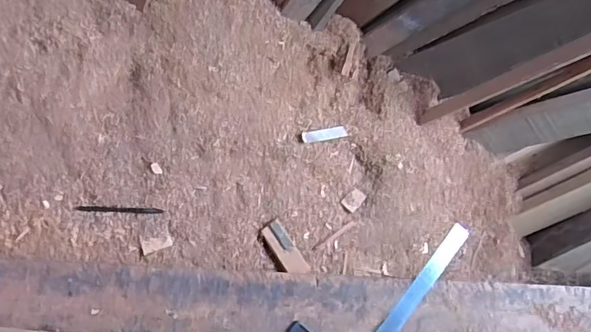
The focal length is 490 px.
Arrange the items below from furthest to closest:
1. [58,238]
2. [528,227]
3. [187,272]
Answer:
[528,227], [58,238], [187,272]

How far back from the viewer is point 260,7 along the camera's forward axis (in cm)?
92.3

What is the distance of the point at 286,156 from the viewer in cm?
92.0

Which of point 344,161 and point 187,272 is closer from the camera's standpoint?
point 187,272

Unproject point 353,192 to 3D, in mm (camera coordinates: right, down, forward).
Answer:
(119, 54, 1003)

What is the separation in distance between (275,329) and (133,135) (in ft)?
1.316

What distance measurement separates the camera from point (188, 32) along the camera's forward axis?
0.848 metres

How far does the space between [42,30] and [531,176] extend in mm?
1083

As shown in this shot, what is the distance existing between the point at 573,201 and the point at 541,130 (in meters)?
0.220

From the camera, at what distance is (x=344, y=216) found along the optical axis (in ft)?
3.240

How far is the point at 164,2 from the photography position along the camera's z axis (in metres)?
0.840

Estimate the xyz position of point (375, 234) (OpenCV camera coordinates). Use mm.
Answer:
(167, 144, 1021)

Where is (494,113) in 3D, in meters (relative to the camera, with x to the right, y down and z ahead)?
(0.431, -0.114, 1.061)

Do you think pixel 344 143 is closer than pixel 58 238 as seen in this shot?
No

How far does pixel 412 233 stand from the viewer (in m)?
1.083

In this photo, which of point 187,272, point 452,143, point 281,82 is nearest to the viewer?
point 187,272

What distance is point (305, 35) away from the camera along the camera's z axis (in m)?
0.981

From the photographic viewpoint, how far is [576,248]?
49.35 inches

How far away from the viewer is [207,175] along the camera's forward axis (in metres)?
0.864

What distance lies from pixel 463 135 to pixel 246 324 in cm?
68.7

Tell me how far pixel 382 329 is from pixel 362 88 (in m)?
0.525

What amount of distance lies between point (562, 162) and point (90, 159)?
1.009 meters

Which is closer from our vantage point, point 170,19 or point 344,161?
point 170,19
